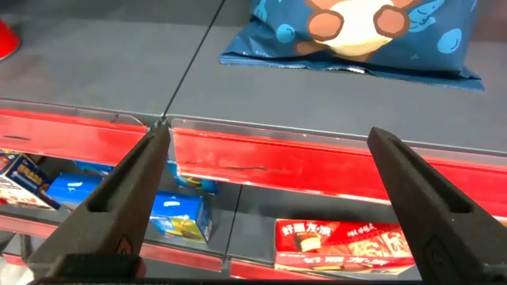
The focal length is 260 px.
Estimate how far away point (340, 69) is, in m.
0.212
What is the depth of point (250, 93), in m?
0.204
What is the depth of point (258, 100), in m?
0.198
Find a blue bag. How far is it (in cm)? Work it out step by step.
Position in the image: (394, 39)
Edges: (250, 21), (466, 44)
Span in pixels = sqrt((466 - 250)**2 + (44 - 21)**2) = 217 px
Real span ~ 16.0 cm
Distance = focal length * real span / span in pixels = 260 * 16.0 / 217 = 19.2 cm
